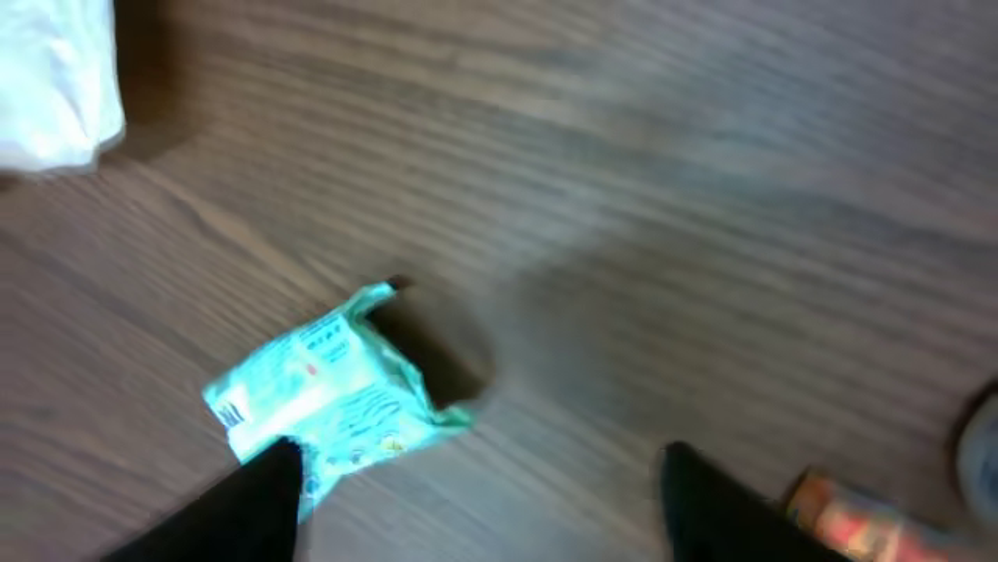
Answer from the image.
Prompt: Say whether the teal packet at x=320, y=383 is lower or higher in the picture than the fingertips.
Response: higher

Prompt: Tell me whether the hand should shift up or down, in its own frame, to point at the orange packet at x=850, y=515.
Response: down

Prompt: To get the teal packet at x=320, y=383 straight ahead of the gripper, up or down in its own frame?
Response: down

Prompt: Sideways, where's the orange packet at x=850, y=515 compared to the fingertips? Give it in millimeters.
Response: right: 117 millimeters

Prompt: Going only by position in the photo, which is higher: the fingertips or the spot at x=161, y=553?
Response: the fingertips

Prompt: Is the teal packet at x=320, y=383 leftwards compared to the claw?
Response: yes

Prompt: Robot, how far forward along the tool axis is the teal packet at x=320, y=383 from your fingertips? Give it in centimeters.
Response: 9 centimeters

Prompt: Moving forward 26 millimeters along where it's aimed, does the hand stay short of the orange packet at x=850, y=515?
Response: yes

